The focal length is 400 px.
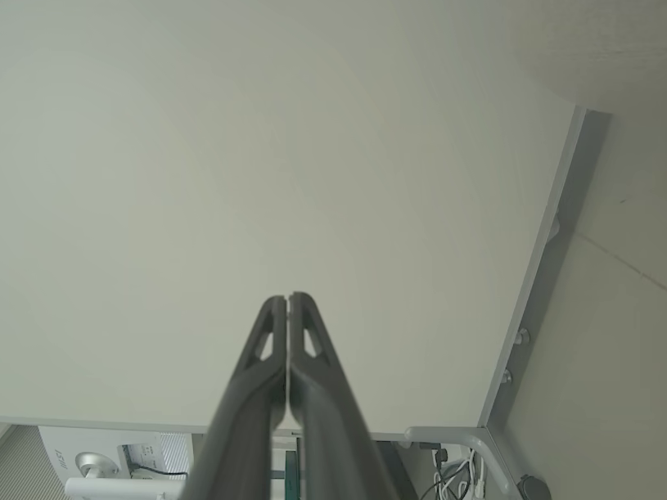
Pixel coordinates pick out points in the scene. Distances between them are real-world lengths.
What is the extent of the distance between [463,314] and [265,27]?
1.938ft

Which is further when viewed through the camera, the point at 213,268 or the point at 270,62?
the point at 213,268

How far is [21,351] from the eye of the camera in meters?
0.710

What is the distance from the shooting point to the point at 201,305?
708 mm

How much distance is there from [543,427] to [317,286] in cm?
49.0

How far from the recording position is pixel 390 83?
1.950ft

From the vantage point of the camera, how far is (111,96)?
551 millimetres

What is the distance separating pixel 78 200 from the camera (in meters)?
0.607

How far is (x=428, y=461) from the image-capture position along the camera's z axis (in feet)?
4.402

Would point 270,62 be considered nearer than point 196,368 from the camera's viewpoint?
Yes

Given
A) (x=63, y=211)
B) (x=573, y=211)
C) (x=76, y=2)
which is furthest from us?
(x=573, y=211)

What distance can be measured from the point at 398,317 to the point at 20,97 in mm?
720

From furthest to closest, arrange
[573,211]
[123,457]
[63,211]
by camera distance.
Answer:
[123,457] > [573,211] > [63,211]

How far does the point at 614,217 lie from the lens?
0.628 m

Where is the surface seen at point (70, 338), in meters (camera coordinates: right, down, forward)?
(-0.499, 0.170, 0.709)

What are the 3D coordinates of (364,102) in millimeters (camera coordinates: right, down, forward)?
(45, -220, 601)

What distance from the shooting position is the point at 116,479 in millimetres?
1210

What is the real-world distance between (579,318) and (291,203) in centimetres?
50.2

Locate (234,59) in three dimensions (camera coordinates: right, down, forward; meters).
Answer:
(-0.142, -0.275, 0.554)

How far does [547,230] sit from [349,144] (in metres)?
0.372

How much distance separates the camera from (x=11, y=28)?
19.43 inches

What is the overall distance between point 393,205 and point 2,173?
25.07 inches

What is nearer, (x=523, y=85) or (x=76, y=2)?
(x=76, y=2)
